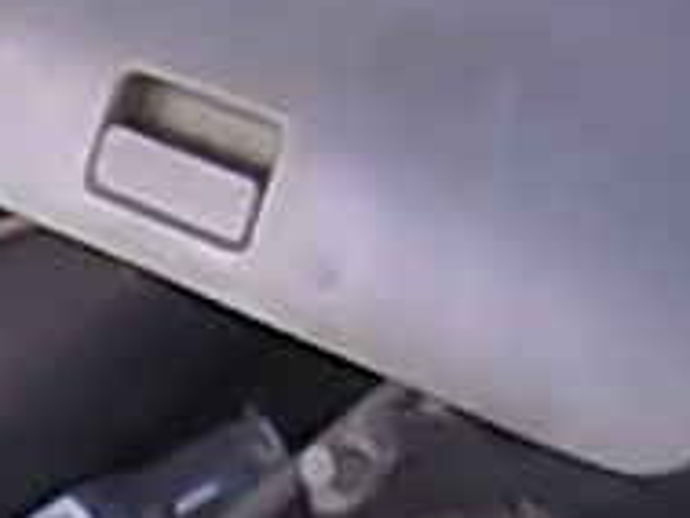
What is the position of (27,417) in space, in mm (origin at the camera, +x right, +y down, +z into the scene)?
(-132, 66, 922)

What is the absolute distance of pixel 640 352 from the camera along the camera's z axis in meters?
0.723

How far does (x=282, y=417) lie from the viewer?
931mm

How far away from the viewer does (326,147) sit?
78.5 centimetres

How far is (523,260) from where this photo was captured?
742 millimetres

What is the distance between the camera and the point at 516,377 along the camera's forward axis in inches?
28.96

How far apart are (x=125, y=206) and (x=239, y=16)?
0.081 m

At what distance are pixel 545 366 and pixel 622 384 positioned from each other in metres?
0.026

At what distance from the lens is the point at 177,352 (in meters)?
0.924

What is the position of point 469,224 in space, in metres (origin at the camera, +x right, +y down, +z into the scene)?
(0.041, -0.012, 0.751)

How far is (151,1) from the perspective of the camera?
83.0cm

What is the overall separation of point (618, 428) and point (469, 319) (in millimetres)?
61

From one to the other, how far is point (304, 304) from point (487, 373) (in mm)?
69

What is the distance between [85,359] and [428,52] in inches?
9.19

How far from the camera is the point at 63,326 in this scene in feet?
3.020

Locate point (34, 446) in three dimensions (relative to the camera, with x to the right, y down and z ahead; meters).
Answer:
(-0.129, 0.078, 0.922)

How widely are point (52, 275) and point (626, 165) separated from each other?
282 mm

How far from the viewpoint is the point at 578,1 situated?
743 millimetres
